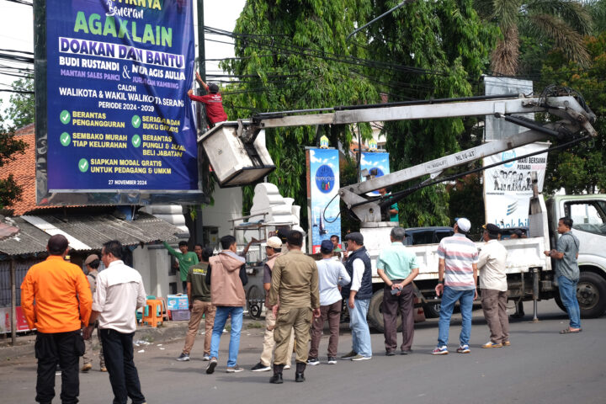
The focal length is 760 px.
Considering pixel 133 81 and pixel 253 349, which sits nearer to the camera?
pixel 253 349

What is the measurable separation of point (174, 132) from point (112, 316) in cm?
987

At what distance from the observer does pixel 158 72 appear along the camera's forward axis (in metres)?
16.6

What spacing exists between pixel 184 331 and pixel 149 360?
11.9 ft

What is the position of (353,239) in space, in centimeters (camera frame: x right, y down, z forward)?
(71, 53, 1061)

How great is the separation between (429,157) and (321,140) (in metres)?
5.39

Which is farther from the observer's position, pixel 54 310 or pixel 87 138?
pixel 87 138

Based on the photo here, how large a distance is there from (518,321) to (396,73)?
1360 centimetres

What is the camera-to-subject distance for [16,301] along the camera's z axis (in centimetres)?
1454

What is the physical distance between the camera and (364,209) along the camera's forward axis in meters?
15.4

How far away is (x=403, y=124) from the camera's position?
26625 mm

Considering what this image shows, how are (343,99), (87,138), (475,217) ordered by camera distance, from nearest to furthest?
(87,138) → (343,99) → (475,217)

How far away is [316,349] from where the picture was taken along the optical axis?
34.3 feet

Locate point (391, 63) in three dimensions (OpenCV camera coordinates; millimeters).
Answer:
(3130, -4881, 26641)

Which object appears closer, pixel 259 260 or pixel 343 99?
pixel 259 260

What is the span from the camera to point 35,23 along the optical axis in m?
14.7

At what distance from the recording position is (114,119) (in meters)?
15.8

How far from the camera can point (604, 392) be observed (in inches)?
302

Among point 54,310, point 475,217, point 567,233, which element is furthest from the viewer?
point 475,217

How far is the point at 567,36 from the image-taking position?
29.3 meters

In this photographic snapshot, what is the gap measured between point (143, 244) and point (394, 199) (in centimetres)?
512

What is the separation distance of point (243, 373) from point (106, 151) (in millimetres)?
7446

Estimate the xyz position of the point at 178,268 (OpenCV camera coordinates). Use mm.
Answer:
(-2911, 1549, 17719)
